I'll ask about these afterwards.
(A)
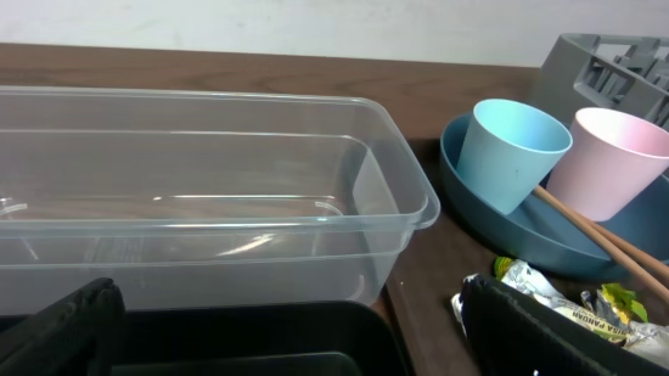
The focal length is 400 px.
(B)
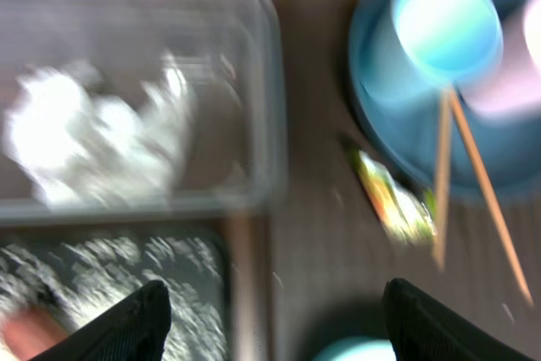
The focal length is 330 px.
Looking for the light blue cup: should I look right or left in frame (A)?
right

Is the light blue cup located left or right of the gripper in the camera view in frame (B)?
right

